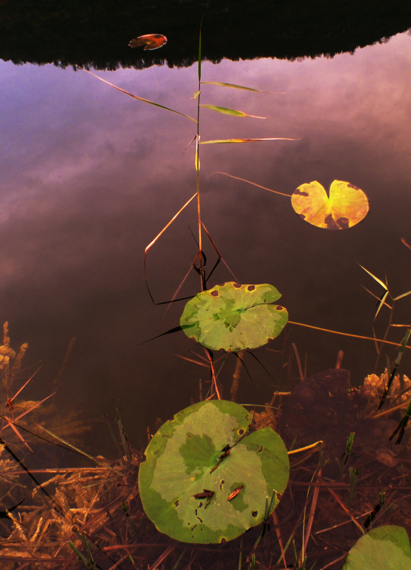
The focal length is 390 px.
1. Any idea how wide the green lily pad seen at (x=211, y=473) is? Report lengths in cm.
Approximately 20.3 cm.
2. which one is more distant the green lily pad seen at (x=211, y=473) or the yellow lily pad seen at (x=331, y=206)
The yellow lily pad is further.
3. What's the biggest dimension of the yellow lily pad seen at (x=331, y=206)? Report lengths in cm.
That's around 17.6 cm.
